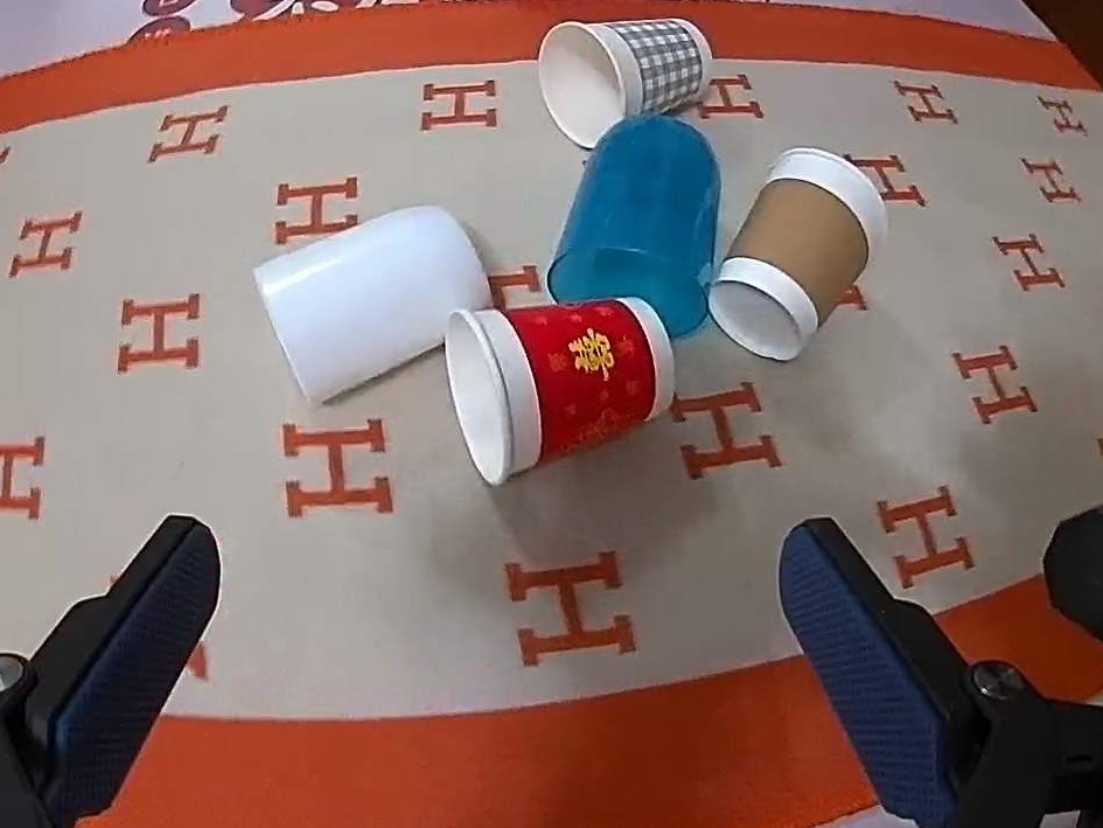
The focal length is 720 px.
If this photo were rotated a quarter turn clockwise, would the red cup at [542, 382] end up above or below the brown cup at [815, 224]? above
If this photo were printed on thin paper and viewed from the back against a light, which side would the brown cup at [815, 224] be on, right or left? left
Which should a helper touch first if told to work through the objects from left to right in this photo, the white cup at [367, 298] or the blue cup at [646, 208]? the white cup
If the image were displayed upside down on a monitor, which of the brown cup at [815, 224] or the red cup at [542, 382] would a viewer see further up the screen? the red cup
Suppose a detector swapped the horizontal pixel positions of the blue cup at [646, 208] and the white cup at [367, 298], with x growing rightward. Would the x-value it gives the blue cup at [646, 208] be too small or too large? too small
